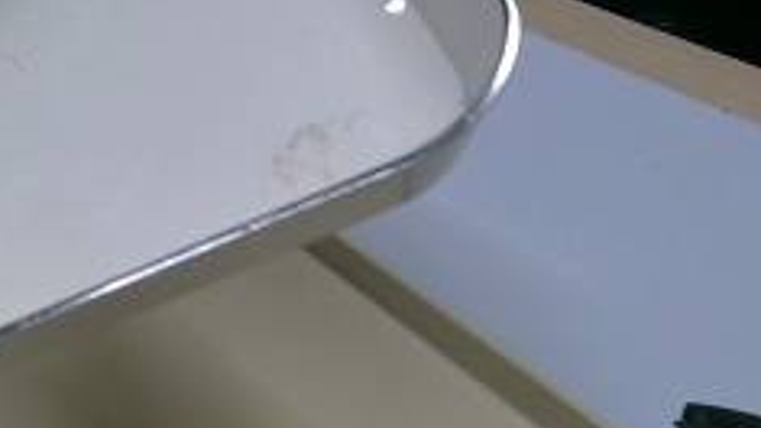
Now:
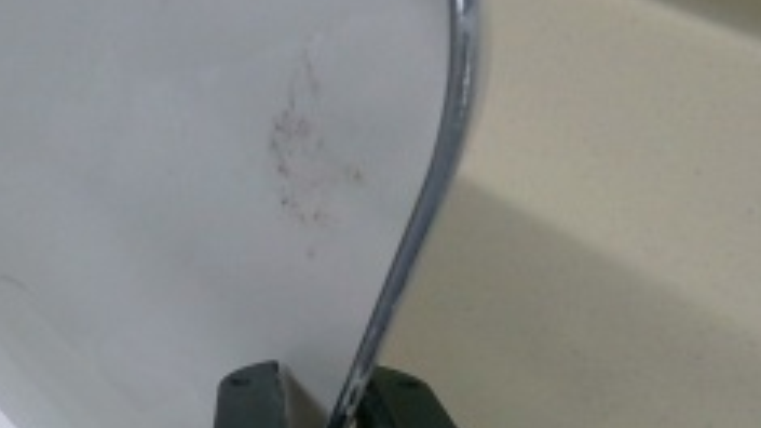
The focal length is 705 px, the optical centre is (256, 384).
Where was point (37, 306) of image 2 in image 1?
out of view
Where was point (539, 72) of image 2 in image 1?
out of view
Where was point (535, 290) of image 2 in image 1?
out of view
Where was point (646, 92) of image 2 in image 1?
out of view
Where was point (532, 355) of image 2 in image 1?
out of view
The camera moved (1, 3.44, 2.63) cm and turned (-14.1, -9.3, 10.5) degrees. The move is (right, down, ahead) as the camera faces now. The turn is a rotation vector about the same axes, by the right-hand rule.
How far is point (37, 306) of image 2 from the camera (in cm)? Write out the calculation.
In image 1: out of view, so can't triangulate
Estimated depth ≈ 16.5 cm
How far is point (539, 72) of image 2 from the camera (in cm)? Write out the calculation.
In image 1: out of view, so can't triangulate
Estimated depth ≈ 18.3 cm
